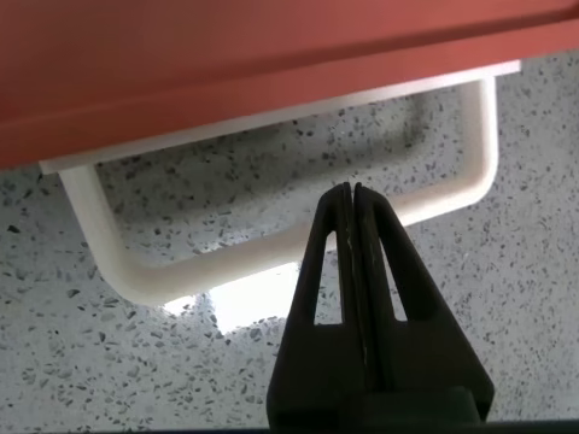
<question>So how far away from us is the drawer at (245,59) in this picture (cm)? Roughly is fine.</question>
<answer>Approximately 9 centimetres.</answer>
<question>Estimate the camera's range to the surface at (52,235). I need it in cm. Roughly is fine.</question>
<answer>I'd estimate 15 centimetres.</answer>
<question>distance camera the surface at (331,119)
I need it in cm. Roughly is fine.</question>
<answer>Close to 17 centimetres.</answer>
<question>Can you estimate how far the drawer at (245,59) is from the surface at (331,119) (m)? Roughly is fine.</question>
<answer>I'd say 0.09 metres.</answer>
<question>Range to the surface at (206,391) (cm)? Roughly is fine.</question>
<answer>19 centimetres, roughly.</answer>
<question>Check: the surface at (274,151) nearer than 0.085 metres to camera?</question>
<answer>no</answer>
